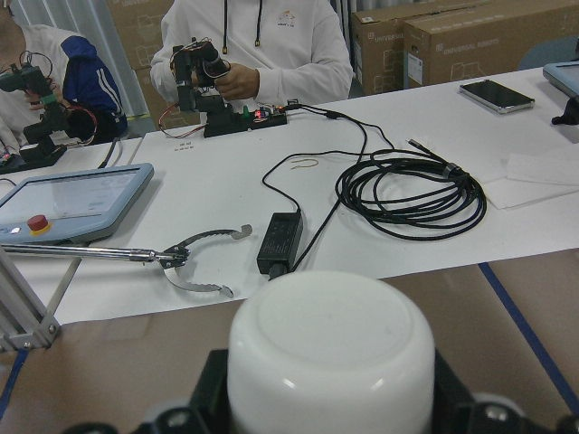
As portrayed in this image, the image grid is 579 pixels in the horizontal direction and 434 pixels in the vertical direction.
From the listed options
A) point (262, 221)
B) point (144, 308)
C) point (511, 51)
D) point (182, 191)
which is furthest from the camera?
point (511, 51)

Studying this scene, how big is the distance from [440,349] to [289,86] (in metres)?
0.959

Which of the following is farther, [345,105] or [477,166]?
[345,105]

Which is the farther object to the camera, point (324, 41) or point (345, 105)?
point (324, 41)

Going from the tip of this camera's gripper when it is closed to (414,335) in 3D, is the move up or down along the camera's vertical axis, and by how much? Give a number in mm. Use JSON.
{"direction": "up", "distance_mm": 26}

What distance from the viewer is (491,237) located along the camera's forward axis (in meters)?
0.577

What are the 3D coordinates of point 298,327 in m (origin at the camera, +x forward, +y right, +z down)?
(0.115, 0.002, 0.030)

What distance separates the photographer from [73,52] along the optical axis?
1238 mm

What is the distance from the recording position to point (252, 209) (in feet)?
2.346

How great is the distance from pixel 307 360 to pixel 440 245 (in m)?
0.515

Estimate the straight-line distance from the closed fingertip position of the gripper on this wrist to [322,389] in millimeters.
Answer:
64

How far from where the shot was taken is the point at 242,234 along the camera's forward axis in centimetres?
65.2

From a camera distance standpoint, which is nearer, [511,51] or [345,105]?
[345,105]

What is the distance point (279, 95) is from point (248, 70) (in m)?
0.108

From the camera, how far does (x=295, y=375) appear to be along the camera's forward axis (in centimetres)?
10.1

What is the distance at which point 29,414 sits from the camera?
373 millimetres

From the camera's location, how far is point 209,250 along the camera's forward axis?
25.24 inches

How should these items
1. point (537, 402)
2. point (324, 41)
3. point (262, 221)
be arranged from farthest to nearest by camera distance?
point (324, 41)
point (262, 221)
point (537, 402)

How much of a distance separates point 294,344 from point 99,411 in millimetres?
335

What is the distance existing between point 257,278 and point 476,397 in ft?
1.045

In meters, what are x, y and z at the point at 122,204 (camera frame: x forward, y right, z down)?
(0.724, -0.290, -0.021)

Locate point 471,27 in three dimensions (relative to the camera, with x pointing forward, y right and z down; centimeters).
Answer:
(228.8, 98.3, -103.4)

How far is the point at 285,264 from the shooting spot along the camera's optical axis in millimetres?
562

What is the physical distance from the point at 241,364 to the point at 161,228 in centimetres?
63.3

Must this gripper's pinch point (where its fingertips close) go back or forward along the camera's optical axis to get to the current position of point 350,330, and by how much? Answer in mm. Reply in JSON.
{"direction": "back", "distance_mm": 46}

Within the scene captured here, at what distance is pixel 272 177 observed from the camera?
78.9 centimetres

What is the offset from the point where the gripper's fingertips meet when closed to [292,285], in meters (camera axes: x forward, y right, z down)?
(-0.026, -0.011, -0.036)
